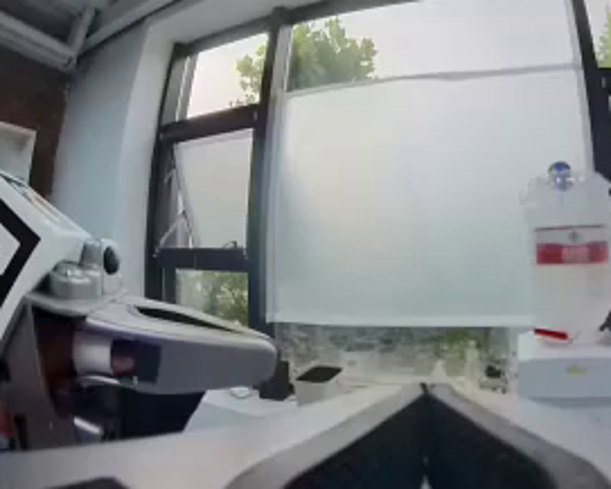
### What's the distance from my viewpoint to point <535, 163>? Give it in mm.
About 1216 mm

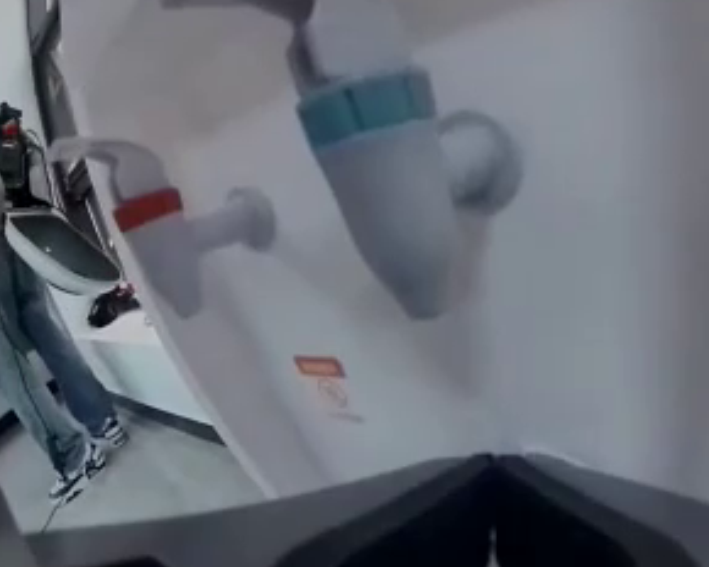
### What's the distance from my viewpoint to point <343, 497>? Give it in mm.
About 82 mm

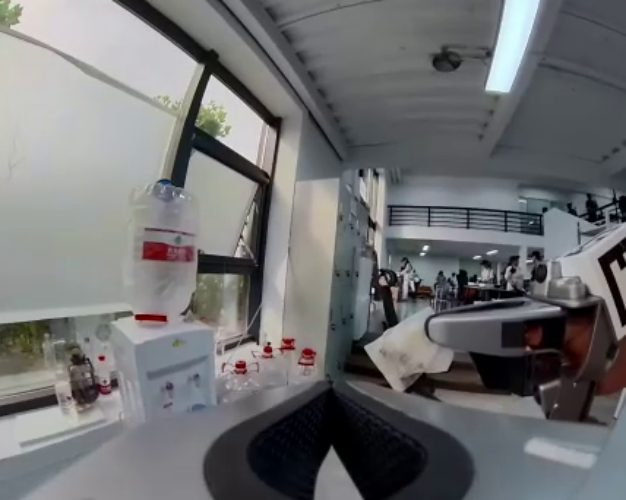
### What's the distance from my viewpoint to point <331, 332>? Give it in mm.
About 1713 mm

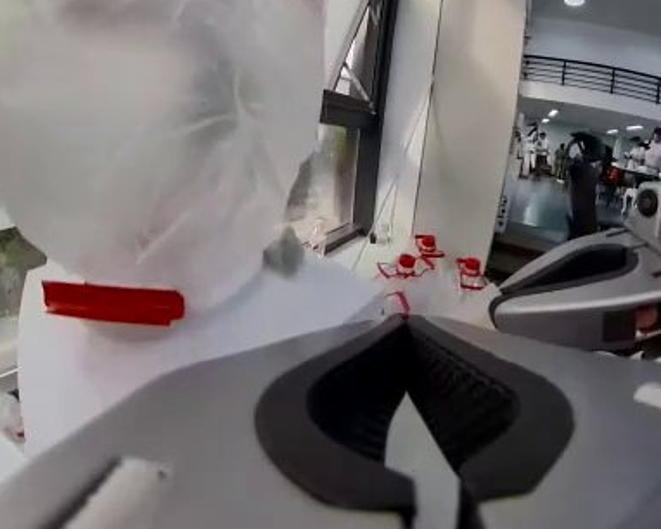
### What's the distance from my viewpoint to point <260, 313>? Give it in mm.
About 211 mm

